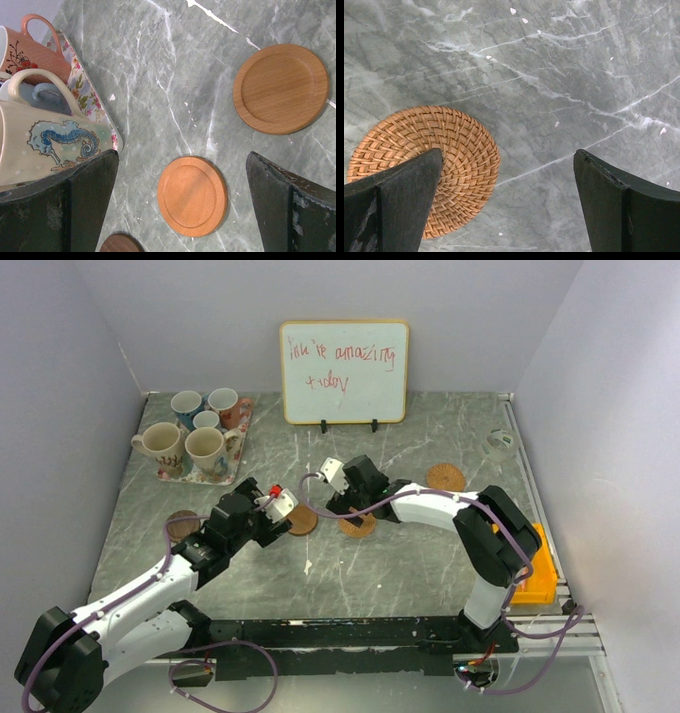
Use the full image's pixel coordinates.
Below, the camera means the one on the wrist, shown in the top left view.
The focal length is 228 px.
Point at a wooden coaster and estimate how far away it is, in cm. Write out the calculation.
Pixel: (280, 87)
Edges: (233, 89), (328, 89)
Size in pixels = 328 - 233 = 95 px
Actual size ≈ 8.8 cm
Distance = focal length × actual size / size in pixels = 228 × 8.8 / 95 = 21.1 cm
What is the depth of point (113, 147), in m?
0.334
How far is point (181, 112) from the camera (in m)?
0.283
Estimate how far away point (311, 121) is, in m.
0.205
